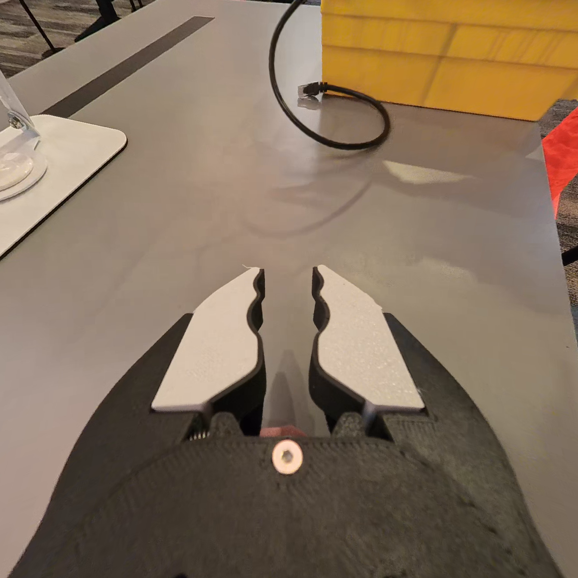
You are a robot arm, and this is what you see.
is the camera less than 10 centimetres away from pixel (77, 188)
Nope.
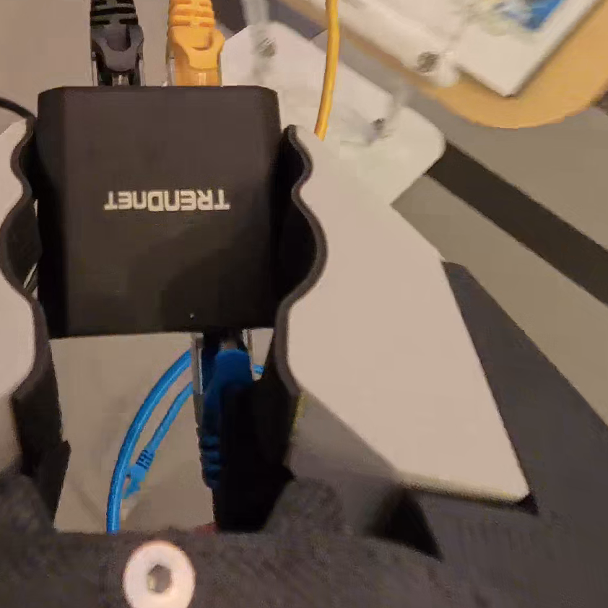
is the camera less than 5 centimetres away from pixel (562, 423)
Nope.
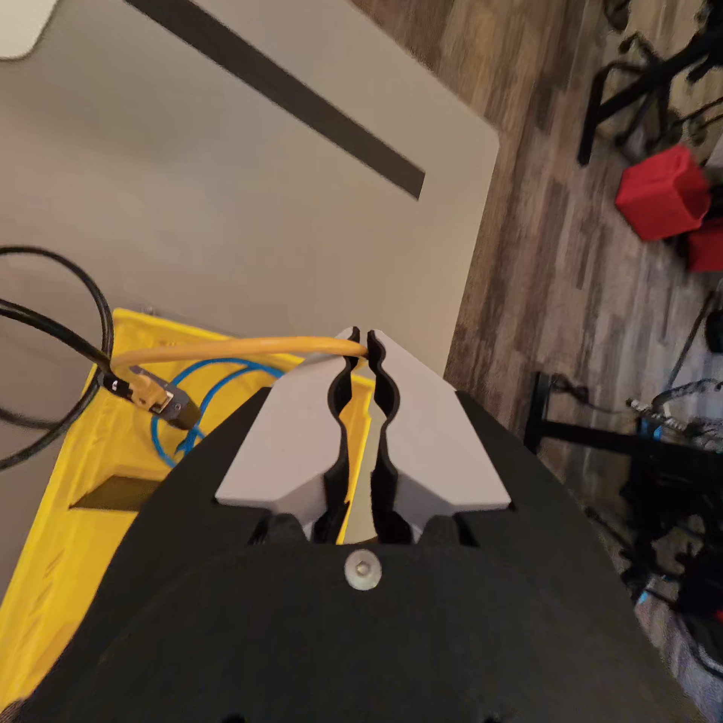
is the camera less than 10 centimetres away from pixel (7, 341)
Nope.
